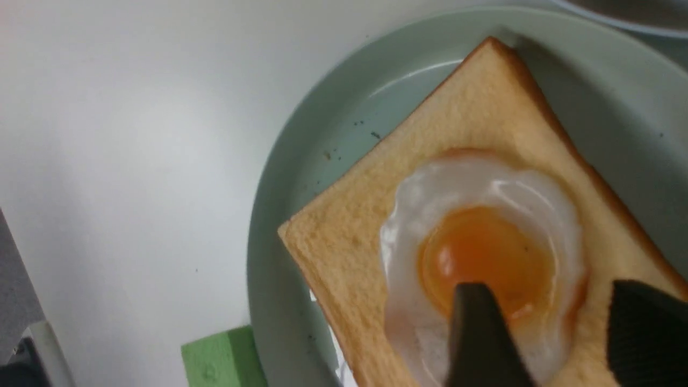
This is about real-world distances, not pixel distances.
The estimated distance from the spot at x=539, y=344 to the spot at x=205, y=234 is 19 centimetres.
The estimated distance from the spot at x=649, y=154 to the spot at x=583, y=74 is 3 centimetres.
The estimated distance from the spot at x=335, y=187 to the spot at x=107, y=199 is 21 centimetres.
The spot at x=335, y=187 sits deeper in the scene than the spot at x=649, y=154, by 5 centimetres.
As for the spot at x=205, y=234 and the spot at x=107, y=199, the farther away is the spot at x=107, y=199.
